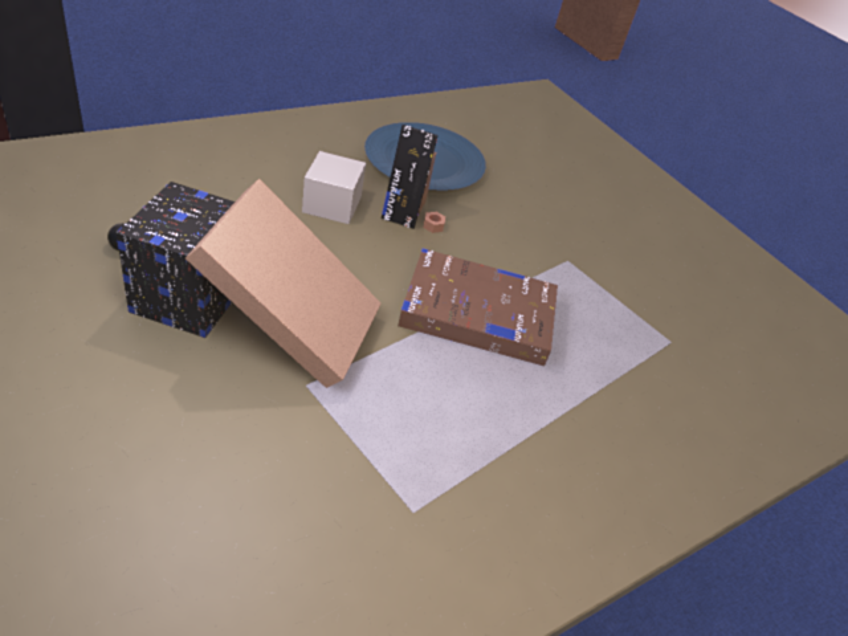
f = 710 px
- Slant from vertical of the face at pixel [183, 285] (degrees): 0
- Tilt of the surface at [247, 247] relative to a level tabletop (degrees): 37
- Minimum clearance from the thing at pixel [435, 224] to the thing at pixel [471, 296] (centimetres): 9
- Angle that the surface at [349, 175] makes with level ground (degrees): 0
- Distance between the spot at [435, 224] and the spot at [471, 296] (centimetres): 18
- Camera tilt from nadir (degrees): 47
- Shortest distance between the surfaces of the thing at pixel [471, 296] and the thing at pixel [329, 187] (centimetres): 13
